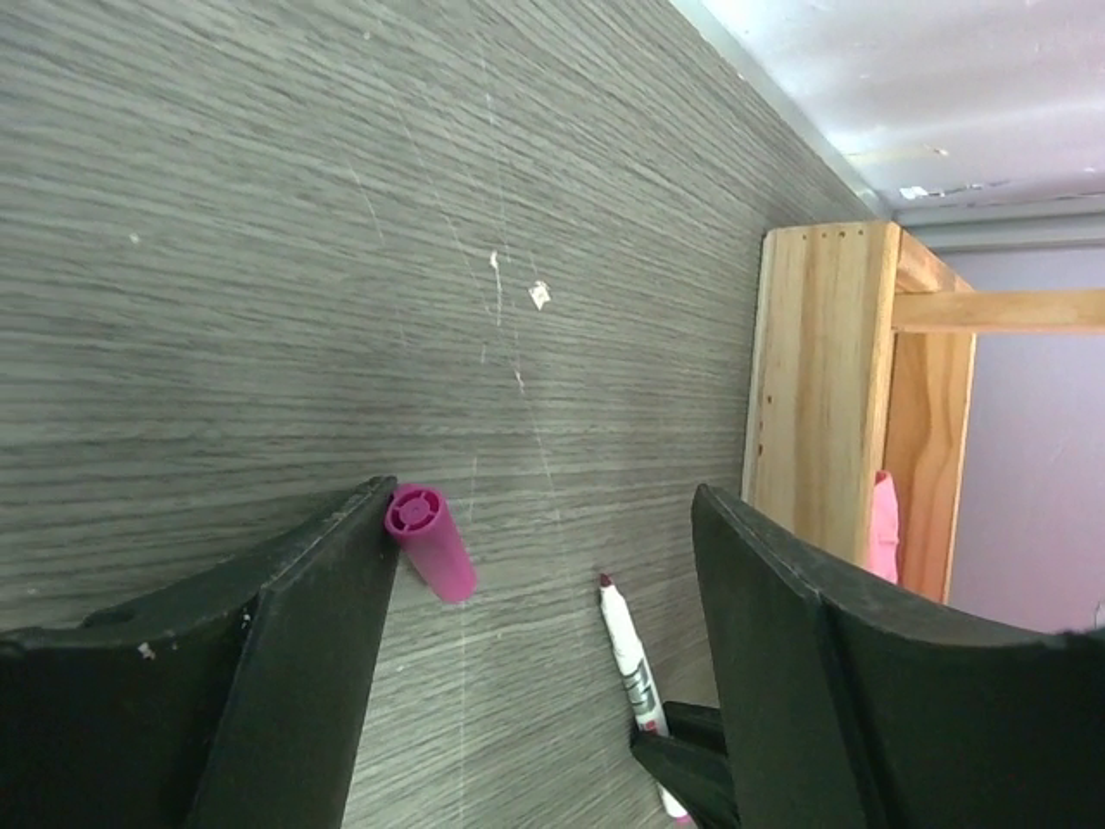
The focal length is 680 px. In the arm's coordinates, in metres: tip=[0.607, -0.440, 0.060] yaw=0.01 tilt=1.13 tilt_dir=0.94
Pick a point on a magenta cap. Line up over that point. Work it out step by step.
Magenta cap: at (420, 522)
Spot straight below the gripper: (455, 481)
Gap right in the image ≈ -0.027 m
Gap up in the image ≈ -0.003 m
Image right, in the arm's axes = (cos(yaw), sin(yaw)) = (cos(0.01), sin(0.01)) = (1.000, 0.010)
Image up, in the arm's axes = (-sin(yaw), cos(yaw)) = (-0.010, 1.000)
Move = gap right × image right + gap up × image up = -0.027 × (1.000, 0.010) + (-0.003) × (-0.010, 1.000) = (-0.027, -0.003) m
Goal = tip + move = (0.607, -0.440) + (-0.027, -0.003) = (0.580, -0.443) m
Distance to move = √((-0.027)² + (-0.003)²) = 0.027 m
Lined up before the move (within 0.02 m)? 0.027 ≥ 0.02, so no
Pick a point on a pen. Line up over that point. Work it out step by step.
Pen: at (627, 646)
Spot straight below the gripper: (455, 481)
Gap right in the image ≈ 0.077 m
Gap up in the image ≈ -0.066 m
Image right, in the arm's axes = (cos(yaw), sin(yaw)) = (cos(0.01), sin(0.01)) = (1.000, 0.010)
Image up, in the arm's axes = (-sin(yaw), cos(yaw)) = (-0.010, 1.000)
Move = gap right × image right + gap up × image up = 0.077 × (1.000, 0.010) + (-0.066) × (-0.010, 1.000) = (0.078, -0.065) m
Goal = tip + move = (0.607, -0.440) + (0.078, -0.065) = (0.685, -0.505) m
Distance to move = √(0.078² + (-0.065)²) = 0.102 m
Lined up before the move (within 0.02 m)? 0.102 ≥ 0.02, so no
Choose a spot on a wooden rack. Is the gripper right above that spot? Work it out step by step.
Wooden rack: at (869, 323)
Spot straight below the gripper: (455, 481)
Gap right in the image ≈ 0.169 m
Gap up in the image ≈ 0.047 m
Image right, in the arm's axes = (cos(yaw), sin(yaw)) = (cos(0.01), sin(0.01)) = (1.000, 0.010)
Image up, in the arm's axes = (-sin(yaw), cos(yaw)) = (-0.010, 1.000)
Move = gap right × image right + gap up × image up = 0.169 × (1.000, 0.010) + 0.047 × (-0.010, 1.000) = (0.169, 0.049) m
Goal = tip + move = (0.607, -0.440) + (0.169, 0.049) = (0.776, -0.391) m
Distance to move = √(0.169² + 0.049²) = 0.176 m
Lined up (within 0.02 m)? 0.176 ≥ 0.02, so no
